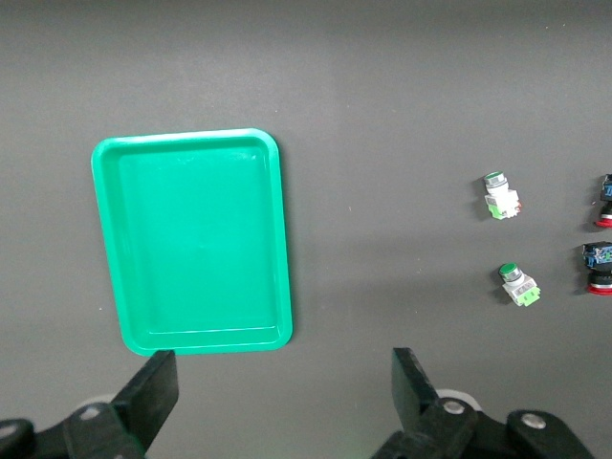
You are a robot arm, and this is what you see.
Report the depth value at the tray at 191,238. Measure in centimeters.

56.4

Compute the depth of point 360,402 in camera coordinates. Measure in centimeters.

61.8

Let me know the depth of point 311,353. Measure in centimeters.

60.1

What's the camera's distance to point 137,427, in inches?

4.6

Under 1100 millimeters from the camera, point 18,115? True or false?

true

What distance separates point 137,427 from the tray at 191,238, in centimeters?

46.6

